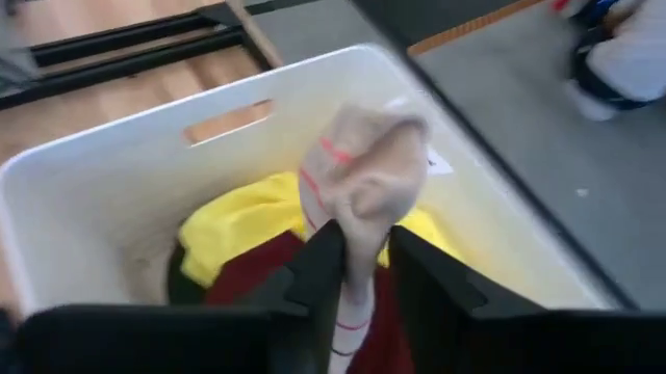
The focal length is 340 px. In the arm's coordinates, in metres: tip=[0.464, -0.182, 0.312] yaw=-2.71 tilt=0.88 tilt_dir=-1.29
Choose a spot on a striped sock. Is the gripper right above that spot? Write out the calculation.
Striped sock: pixel (363, 170)
Spot straight below the gripper: (365, 245)
Gap right in the picture: about -0.003 m
Gap up in the picture: about 0.019 m
Picture right, in the arm's axes = (cos(yaw), sin(yaw)) = (cos(-2.71), sin(-2.71)) = (-0.908, -0.418)
Picture up, in the arm's axes = (-sin(yaw), cos(yaw)) = (0.418, -0.908)
Move = gap right * picture right + gap up * picture up = -0.003 * (-0.908, -0.418) + 0.019 * (0.418, -0.908) = (0.011, -0.016) m
Goal = tip + move = (0.464, -0.182) + (0.011, -0.016) = (0.475, -0.198) m
Distance to move = sqrt(0.011^2 + (-0.016)^2) = 0.019 m
Lined up (within 0.02 m)? 0.019 < 0.02, so yes
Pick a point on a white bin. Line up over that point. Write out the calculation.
White bin: pixel (94, 178)
Spot straight below the gripper: (365, 245)
Gap right in the picture: about -0.162 m
Gap up in the picture: about 0.086 m
Picture right, in the arm's axes = (cos(yaw), sin(yaw)) = (cos(-2.71), sin(-2.71)) = (-0.908, -0.418)
Picture up, in the arm's axes = (-sin(yaw), cos(yaw)) = (0.418, -0.908)
Move = gap right * picture right + gap up * picture up = -0.162 * (-0.908, -0.418) + 0.086 * (0.418, -0.908) = (0.183, -0.010) m
Goal = tip + move = (0.464, -0.182) + (0.183, -0.010) = (0.647, -0.192) m
Distance to move = sqrt(0.183^2 + (-0.010)^2) = 0.183 m
Lined up before moving (within 0.02 m)? 0.183 >= 0.02, so no
